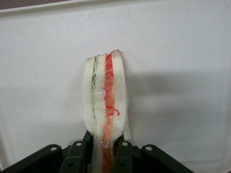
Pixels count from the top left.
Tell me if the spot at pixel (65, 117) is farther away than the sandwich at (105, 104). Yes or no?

Yes.

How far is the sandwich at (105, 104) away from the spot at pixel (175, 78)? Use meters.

0.111 meters.

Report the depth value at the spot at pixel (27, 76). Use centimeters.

20.5 centimeters.

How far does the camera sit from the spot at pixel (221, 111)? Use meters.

0.202 meters.

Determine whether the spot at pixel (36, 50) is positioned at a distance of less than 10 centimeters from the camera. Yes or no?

No.

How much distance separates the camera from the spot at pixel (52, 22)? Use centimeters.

18.6 centimeters.

